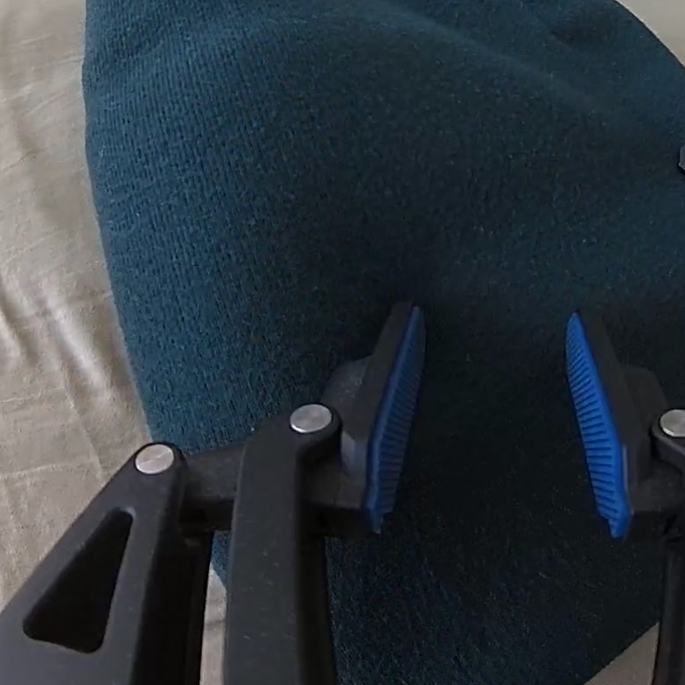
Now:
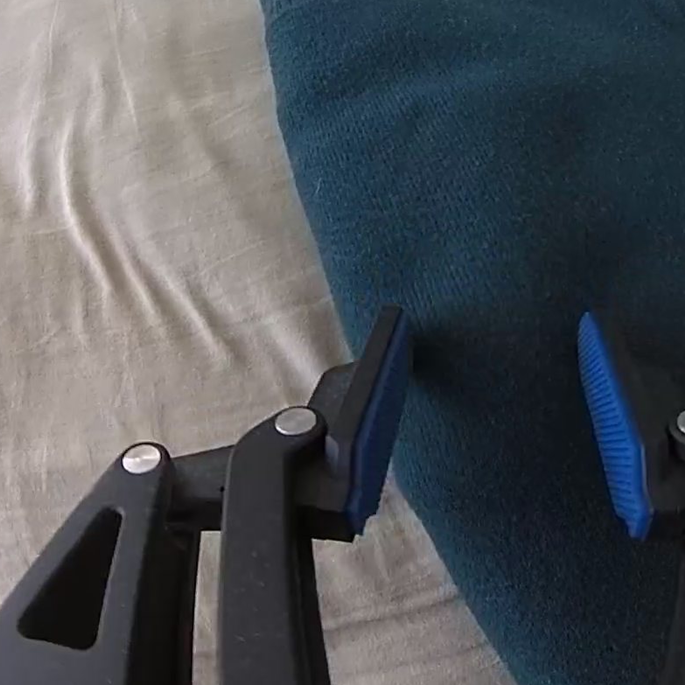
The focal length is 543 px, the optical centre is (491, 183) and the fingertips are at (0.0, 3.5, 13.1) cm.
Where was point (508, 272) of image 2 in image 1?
[274, 258]
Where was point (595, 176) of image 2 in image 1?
[388, 148]
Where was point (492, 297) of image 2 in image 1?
[254, 286]
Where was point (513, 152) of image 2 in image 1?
[296, 114]
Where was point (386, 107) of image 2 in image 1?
[174, 59]
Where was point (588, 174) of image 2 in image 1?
[380, 145]
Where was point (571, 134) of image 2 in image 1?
[370, 94]
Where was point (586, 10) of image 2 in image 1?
out of view
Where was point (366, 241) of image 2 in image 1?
[137, 214]
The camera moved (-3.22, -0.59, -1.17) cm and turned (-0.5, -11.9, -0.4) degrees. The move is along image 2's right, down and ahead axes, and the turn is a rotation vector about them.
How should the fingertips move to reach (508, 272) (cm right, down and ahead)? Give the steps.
Same point in image 1: (274, 258)
Lens distortion: too large to triangulate
Estimated depth ≈ 13.6 cm
Right of the camera = (x − centre x) × depth ÷ focal length = (508 − 491) × 13.6 ÷ 543 = 0.4 cm
Down from the camera = (y − centre y) × depth ÷ focal length = (272 − 183) × 13.6 ÷ 543 = 2.2 cm
Offset = (right, down, depth) − fingertips = (0.4, 2.2, 13.6) − (0.0, 3.5, 13.1) = (0.4, -1.3, 0.5) cm
Is that point where the fingertips would close? maybe
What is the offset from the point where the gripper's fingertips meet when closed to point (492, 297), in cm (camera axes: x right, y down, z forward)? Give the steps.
Same point in image 1: (254, 286)
Lens distortion: too large to triangulate
Estimated depth ≈ 13.2 cm
Right of the camera = (x − centre x) × depth ÷ focal length = (492 − 491) × 13.2 ÷ 543 = 0.0 cm
Down from the camera = (y − centre y) × depth ÷ focal length = (297 − 183) × 13.2 ÷ 543 = 2.8 cm
Offset = (right, down, depth) − fingertips = (0.0, 2.8, 13.2) − (0.0, 3.5, 13.1) = (0.0, -0.7, 0.1) cm
Is that point where the fingertips would close? yes
